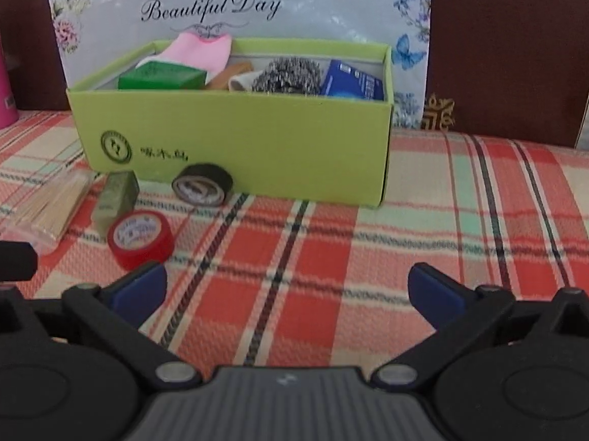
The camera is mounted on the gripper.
Q1. The black tape roll located at (201, 183) and the red tape roll located at (139, 238): which of them is farther from the lens?
A1. The black tape roll

Q2. will need to grip the black tape roll located at (201, 183), how wide is it
Roughly is fine.
A2. 0.03 m

Q3. I want to know how far the lime-green box located at (280, 144) is from the camera. Roughly is fine.
A3. 0.27 m

Q4. Straight-line distance, the red tape roll located at (139, 238) to the black tape roll located at (201, 183)? Roughly is fine.
A4. 0.07 m

Q5. How much does the black tape roll located at (201, 183) measure along its longest side? Roughly is fine.
A5. 0.05 m

